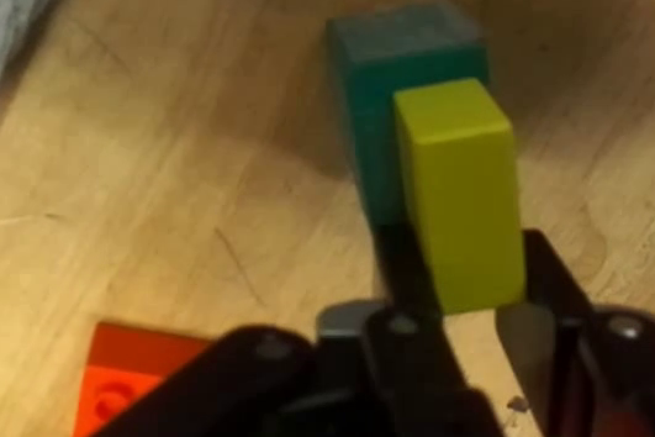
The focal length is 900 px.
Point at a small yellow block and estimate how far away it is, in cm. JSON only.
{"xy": [458, 136], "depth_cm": 14.7}
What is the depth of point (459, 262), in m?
0.153
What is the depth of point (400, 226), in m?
0.166
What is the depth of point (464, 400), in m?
0.102
